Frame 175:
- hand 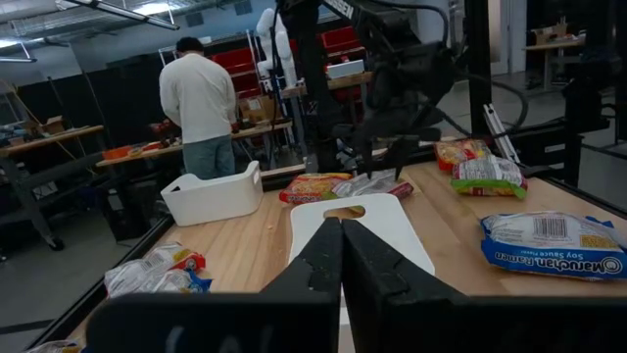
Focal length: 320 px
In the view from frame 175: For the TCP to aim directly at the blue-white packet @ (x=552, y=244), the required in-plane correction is 24.0 centimetres to the right and 12.3 centimetres down.
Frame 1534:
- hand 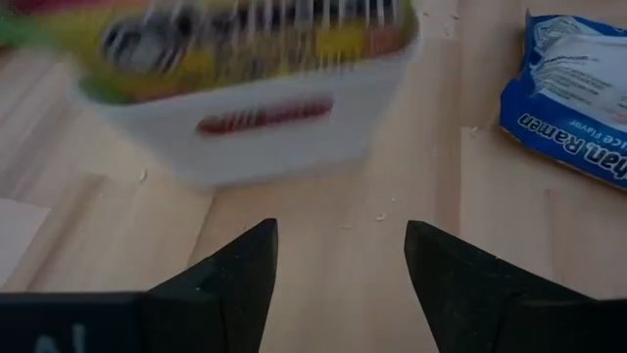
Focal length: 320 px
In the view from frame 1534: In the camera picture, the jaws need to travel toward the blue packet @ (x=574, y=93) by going up.
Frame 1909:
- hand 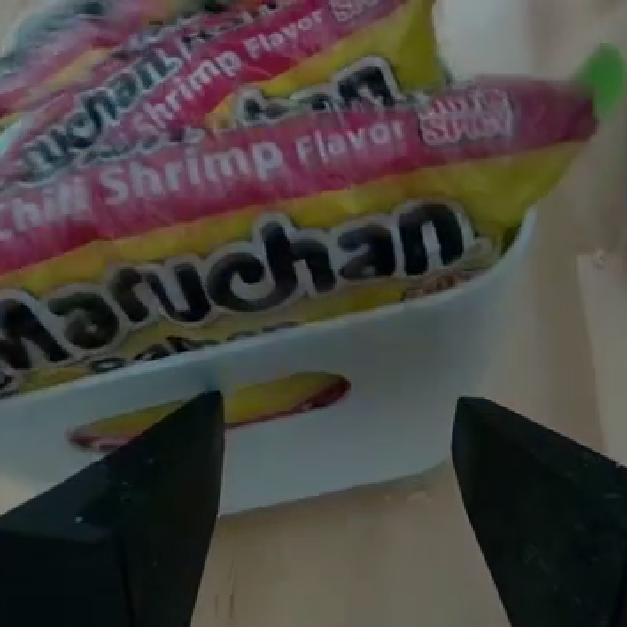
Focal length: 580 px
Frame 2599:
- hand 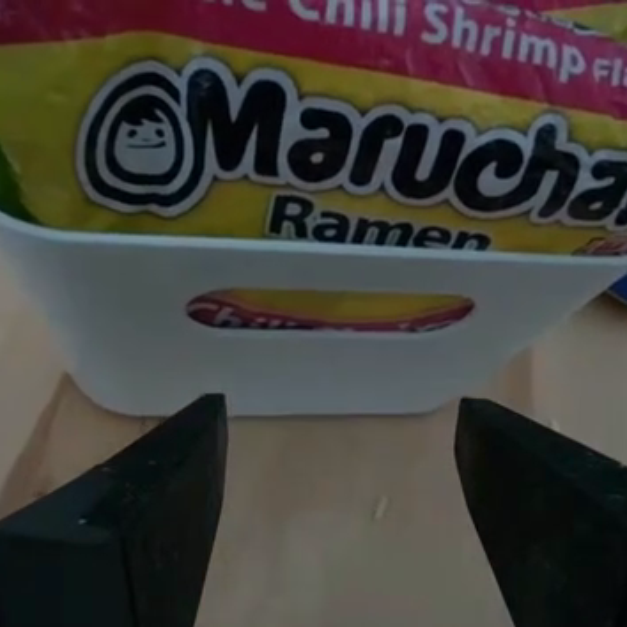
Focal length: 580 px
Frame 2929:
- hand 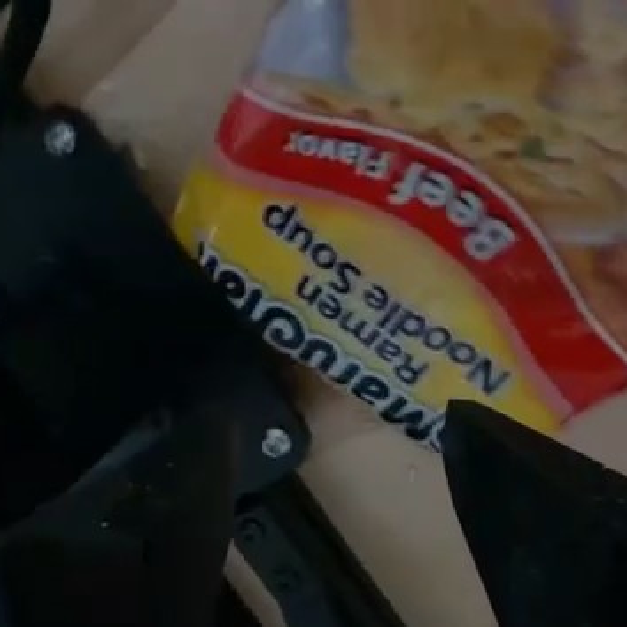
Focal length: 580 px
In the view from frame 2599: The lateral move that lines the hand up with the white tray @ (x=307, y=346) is 0.8 centimetres to the left.
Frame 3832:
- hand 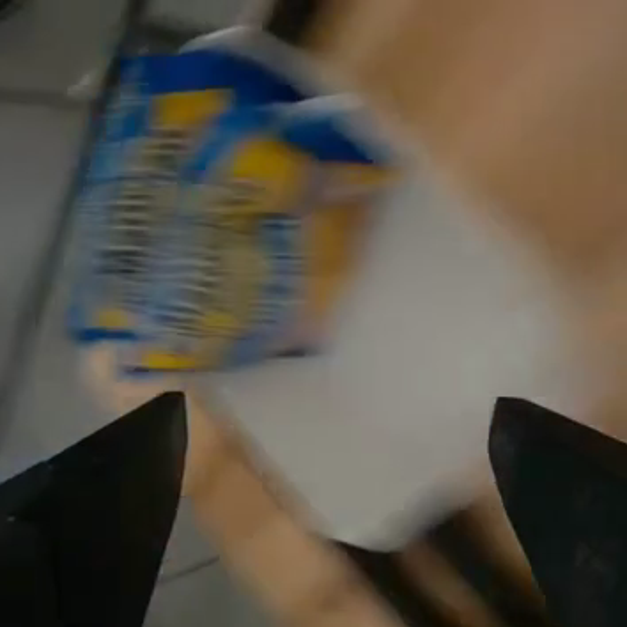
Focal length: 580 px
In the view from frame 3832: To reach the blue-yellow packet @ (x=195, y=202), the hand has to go left.
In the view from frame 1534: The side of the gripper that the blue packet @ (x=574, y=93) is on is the right.
